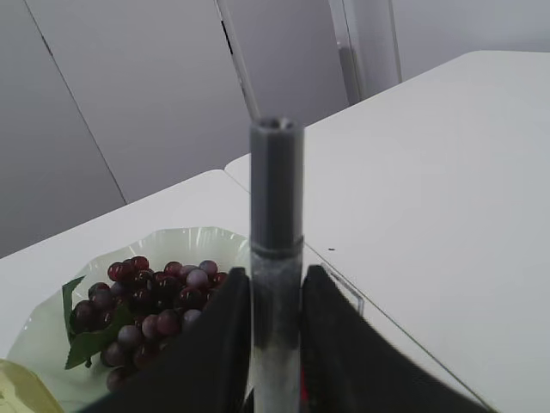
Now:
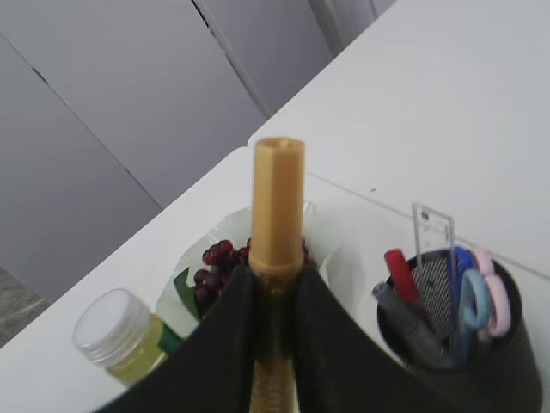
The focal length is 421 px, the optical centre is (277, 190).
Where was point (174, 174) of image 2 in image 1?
[153, 183]
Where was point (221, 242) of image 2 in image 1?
[136, 258]
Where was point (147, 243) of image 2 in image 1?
[79, 241]
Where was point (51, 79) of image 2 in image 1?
[57, 53]
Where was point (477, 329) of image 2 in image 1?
out of view
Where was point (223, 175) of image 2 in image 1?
[187, 192]
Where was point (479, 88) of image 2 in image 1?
[478, 172]
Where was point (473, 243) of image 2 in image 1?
[419, 344]
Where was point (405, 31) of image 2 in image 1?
[419, 100]
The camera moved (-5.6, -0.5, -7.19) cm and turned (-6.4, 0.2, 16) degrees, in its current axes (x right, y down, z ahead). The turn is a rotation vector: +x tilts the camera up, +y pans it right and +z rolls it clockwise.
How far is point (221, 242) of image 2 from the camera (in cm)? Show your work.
Match in image 1: (136, 258)
Lens distortion: small
Corrected for the turn = (136, 258) rotated by (6.4, -0.2, -16) degrees = (154, 247)
Shift in x = 154 − 221 = -67 px
Pixels from centre = 154 − 277 = -123 px
Depth = (focal length × move right − pixels from centre × move ahead) ÷ shift = (421 × (-5.6) − (-123) × (-7.19)) ÷ (-67) = (-2357.6 − 884.37) ÷ (-67) = -3241.97 ÷ (-67) = 48.4 cm
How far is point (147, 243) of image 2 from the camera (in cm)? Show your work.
Match in image 1: (79, 241)
Lens distortion: small
Corrected for the turn = (79, 241) rotated by (6.4, -0.2, -16) degrees = (95, 246)
Shift in x = 95 − 147 = -52 px
Pixels from centre = 95 − 277 = -182 px
Depth = (focal length × move right − pixels from centre × move ahead) ÷ shift = (421 × (-5.6) − (-182) × (-7.19)) ÷ (-52) = (-2357.6 − 1308.58) ÷ (-52) = -3666.18 ÷ (-52) = 70.5 cm
